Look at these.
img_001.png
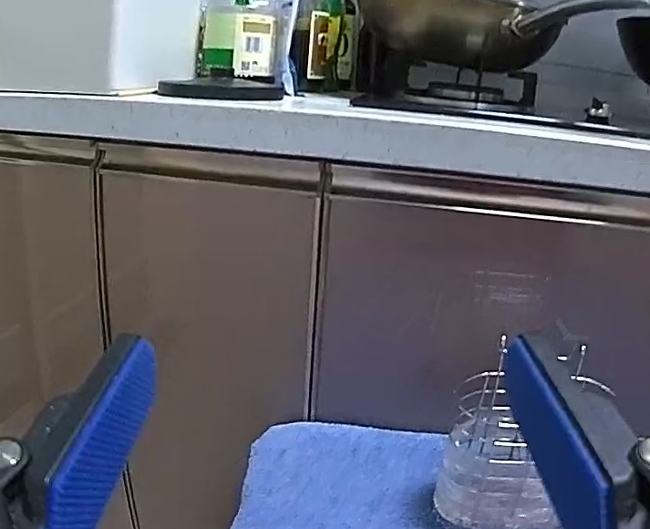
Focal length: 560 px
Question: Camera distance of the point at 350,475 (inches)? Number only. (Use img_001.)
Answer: 21.2

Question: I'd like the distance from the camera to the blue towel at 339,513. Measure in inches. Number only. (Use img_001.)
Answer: 19.1

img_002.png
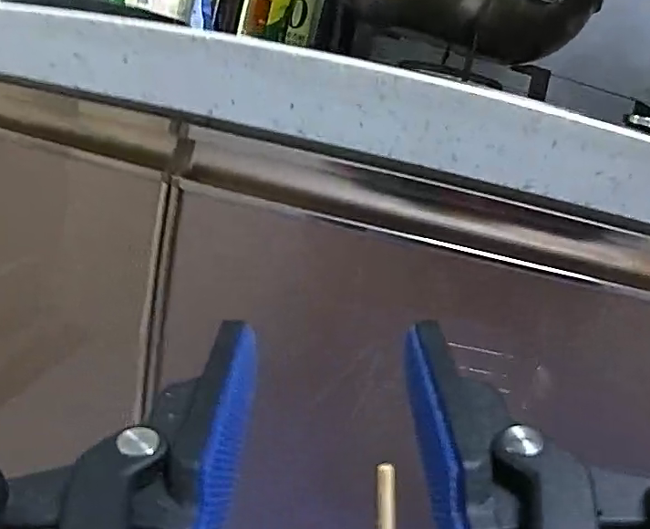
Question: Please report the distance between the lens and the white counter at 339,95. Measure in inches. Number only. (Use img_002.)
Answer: 10.5

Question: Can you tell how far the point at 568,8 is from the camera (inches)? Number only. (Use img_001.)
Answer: 21.0

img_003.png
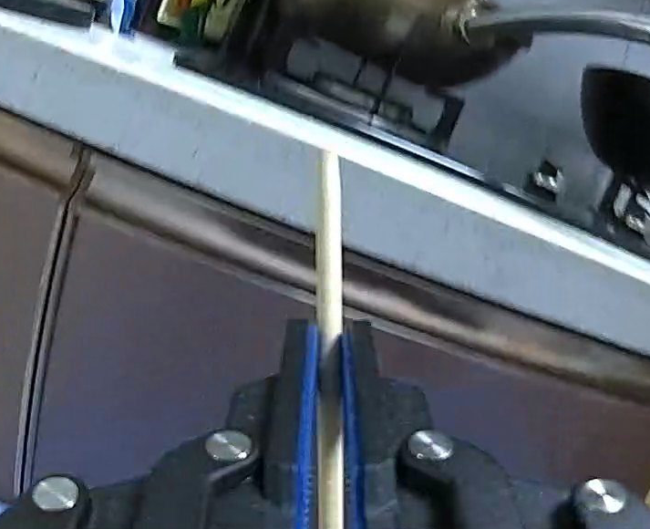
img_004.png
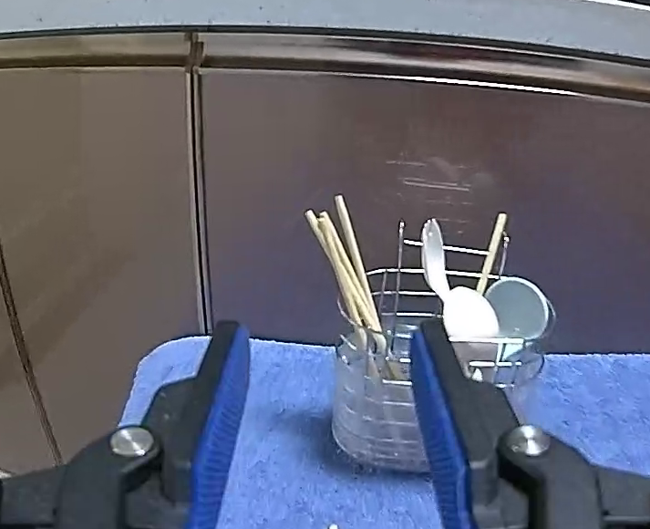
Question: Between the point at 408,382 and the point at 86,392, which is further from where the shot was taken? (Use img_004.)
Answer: point at 86,392

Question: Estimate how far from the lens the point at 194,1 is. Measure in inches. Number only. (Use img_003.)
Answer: 22.9

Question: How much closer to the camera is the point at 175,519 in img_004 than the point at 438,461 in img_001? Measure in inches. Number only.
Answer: 19.2

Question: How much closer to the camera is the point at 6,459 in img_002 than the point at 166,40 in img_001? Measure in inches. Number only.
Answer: 9.3

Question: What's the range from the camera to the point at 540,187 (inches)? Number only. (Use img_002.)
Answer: 10.3

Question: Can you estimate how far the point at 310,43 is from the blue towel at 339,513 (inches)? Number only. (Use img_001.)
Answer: 25.2

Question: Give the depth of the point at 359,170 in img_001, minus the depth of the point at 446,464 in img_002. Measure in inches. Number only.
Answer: 17.5

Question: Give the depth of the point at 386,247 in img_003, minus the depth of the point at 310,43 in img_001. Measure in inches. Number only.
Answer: -20.0

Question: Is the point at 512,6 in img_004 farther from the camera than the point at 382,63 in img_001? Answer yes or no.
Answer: no

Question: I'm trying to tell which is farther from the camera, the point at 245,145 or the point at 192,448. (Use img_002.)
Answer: point at 245,145

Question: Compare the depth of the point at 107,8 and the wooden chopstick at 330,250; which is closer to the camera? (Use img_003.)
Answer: wooden chopstick at 330,250

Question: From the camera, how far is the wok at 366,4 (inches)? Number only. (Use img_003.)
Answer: 17.9

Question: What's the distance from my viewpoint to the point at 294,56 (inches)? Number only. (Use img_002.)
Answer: 10.4

